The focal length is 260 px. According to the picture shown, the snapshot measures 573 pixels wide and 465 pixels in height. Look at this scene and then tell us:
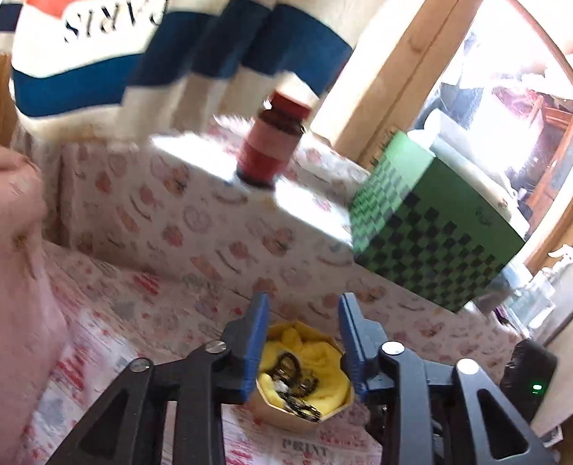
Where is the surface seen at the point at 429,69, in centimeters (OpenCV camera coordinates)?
(21.9, -25.8, 29.7)

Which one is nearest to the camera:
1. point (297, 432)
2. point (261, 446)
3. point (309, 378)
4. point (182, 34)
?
point (182, 34)

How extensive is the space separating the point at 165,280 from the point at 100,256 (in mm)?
136

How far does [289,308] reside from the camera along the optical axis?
1.103 ft

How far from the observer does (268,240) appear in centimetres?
28.7

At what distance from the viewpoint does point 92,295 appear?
0.232 metres

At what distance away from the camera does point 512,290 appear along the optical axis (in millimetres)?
293

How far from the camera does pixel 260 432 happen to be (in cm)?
19.6

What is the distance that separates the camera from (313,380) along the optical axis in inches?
9.95

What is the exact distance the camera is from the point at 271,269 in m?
0.306

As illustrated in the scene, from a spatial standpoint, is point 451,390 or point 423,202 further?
point 423,202

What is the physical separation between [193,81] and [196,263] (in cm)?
22.9

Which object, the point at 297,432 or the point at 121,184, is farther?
the point at 121,184

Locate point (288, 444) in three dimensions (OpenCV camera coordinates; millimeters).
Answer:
(-2, 212, 193)

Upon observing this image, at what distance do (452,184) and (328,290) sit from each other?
0.191 m

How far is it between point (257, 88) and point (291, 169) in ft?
0.536

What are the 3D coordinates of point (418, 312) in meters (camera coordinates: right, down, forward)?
(0.182, 0.112, 0.310)

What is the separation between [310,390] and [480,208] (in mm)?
260

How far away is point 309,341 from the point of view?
29.8 cm

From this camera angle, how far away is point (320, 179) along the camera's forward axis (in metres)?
0.352

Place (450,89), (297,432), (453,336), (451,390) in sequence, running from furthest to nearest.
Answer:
(450,89) > (453,336) > (297,432) > (451,390)

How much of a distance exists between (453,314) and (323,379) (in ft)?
0.699

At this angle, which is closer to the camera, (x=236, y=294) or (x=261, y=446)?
(x=261, y=446)
